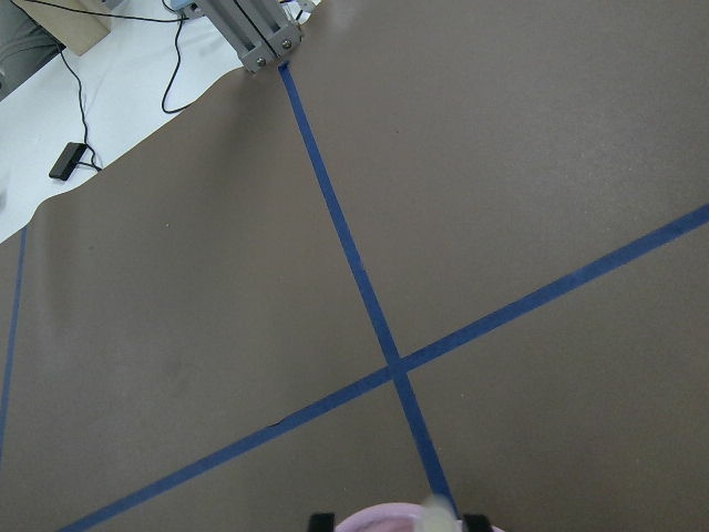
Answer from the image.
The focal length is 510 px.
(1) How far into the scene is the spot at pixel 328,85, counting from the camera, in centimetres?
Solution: Maybe 49.2 cm.
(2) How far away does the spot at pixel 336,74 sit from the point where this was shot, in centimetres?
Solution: Approximately 49.4 cm.
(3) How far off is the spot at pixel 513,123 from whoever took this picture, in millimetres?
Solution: Looks like 376 mm.
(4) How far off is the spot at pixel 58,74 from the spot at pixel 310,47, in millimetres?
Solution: I get 843 mm.
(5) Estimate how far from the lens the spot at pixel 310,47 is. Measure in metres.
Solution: It's roughly 0.532 m from the lens.
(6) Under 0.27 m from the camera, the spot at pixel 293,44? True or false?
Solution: false
